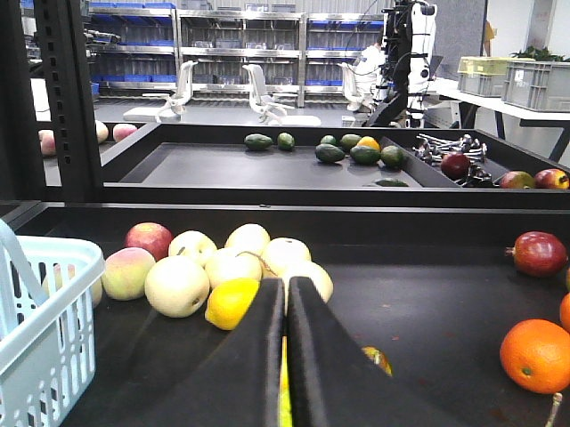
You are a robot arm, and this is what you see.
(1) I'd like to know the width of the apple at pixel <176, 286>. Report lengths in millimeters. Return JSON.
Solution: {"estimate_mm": 84}
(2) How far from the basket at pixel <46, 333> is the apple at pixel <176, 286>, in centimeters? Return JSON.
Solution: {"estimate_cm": 20.9}
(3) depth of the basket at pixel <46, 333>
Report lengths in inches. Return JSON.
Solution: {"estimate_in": 15.1}
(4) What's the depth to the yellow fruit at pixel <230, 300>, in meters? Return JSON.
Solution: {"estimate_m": 0.562}
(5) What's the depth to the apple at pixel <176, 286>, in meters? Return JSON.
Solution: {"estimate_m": 0.582}
